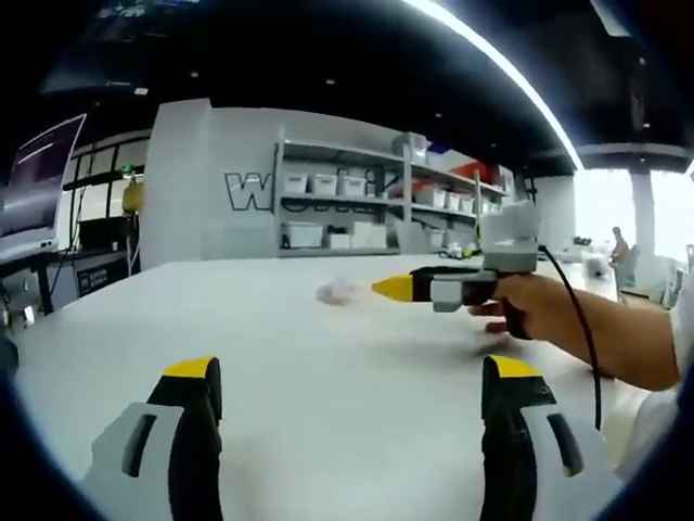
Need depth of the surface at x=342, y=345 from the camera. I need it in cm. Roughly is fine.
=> 25
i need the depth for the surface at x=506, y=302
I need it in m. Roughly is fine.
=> 0.22
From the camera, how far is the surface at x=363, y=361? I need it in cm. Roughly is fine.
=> 21
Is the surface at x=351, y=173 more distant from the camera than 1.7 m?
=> Yes
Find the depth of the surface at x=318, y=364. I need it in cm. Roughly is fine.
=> 21
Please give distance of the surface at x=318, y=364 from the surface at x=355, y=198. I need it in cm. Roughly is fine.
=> 243
